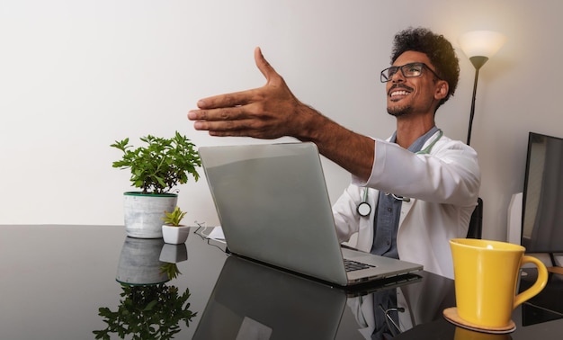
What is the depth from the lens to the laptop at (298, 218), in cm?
71.7
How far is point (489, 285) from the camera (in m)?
0.49
